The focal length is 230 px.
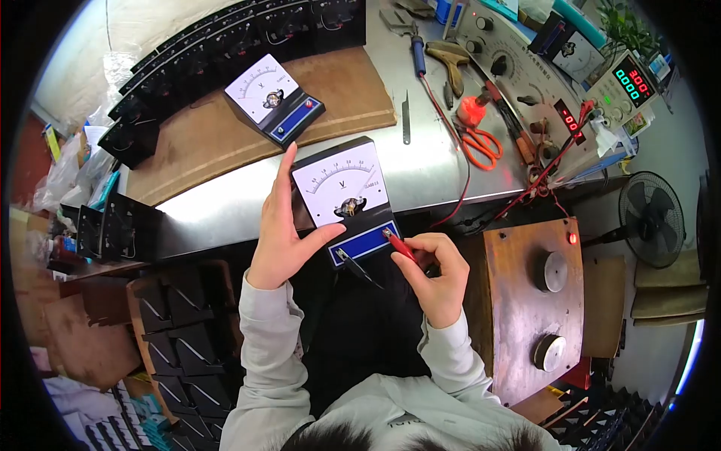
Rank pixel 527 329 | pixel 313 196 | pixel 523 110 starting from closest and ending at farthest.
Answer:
pixel 313 196, pixel 523 110, pixel 527 329

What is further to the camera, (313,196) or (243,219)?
(243,219)

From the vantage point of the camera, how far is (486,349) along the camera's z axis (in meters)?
0.41

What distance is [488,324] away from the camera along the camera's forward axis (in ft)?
1.32

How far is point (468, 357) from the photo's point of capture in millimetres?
280

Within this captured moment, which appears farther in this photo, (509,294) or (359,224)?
(509,294)

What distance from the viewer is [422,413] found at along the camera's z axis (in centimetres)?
22.3

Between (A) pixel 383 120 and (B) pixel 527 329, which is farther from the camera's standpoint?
(B) pixel 527 329

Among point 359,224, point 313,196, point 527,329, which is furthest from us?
point 527,329

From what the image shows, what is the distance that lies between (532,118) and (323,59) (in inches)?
16.64

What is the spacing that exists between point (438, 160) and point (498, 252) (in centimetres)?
24.2

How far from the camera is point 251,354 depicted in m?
0.25

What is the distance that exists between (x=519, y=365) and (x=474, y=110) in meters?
0.55

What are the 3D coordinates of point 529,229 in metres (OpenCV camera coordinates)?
(0.380, 0.002, 0.430)

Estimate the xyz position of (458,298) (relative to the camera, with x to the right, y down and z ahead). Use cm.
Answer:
(11.5, 8.4, 25.4)

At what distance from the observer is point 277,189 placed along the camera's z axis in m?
0.23

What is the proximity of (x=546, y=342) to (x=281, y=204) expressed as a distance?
62.4cm

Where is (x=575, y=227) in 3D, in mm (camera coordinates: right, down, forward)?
(600, -3, 443)

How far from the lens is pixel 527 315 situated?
0.40 meters

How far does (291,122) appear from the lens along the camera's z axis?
310 millimetres

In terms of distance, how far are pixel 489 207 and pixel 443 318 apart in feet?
1.24

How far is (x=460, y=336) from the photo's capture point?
26.7 cm

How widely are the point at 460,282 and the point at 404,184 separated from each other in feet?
0.50
